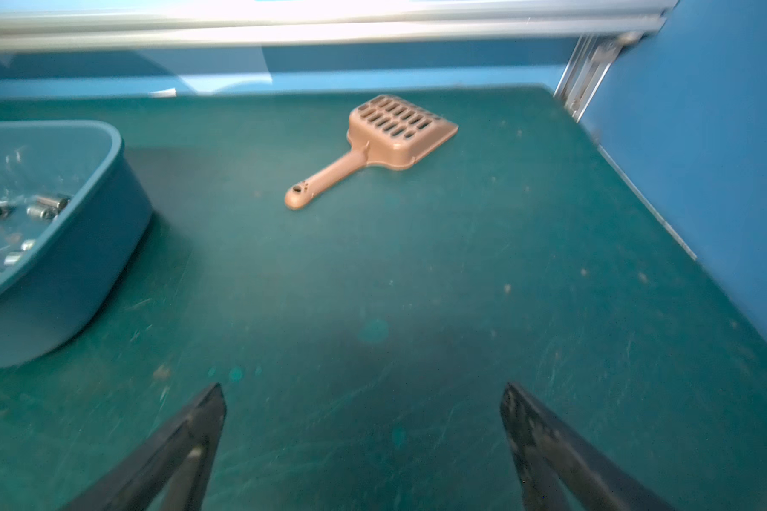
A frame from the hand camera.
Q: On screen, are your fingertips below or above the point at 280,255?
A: below
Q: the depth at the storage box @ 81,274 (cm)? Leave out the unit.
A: 18.1
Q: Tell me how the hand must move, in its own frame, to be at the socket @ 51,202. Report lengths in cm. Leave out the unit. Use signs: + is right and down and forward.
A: [-28.7, -0.5, +18.9]
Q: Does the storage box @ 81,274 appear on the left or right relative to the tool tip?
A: left
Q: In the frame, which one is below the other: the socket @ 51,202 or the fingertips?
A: the fingertips
